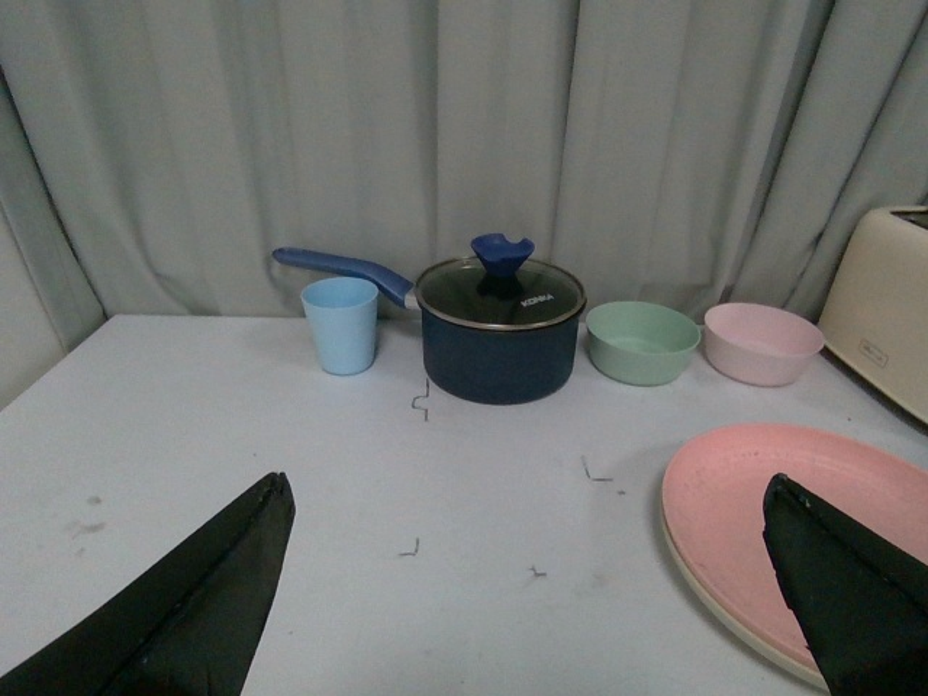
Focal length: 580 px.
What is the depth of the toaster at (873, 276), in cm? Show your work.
Physical size ≈ 18.5 cm
Endpoints: (873, 210), (873, 384)
Size in the image = 384 - 210 = 174 px
Depth = focal length × physical size / size in the image = 580 × 18.5 / 174 = 61.7 cm
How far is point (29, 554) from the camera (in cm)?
41.1
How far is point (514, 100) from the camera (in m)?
0.559
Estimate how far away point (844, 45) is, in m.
0.534
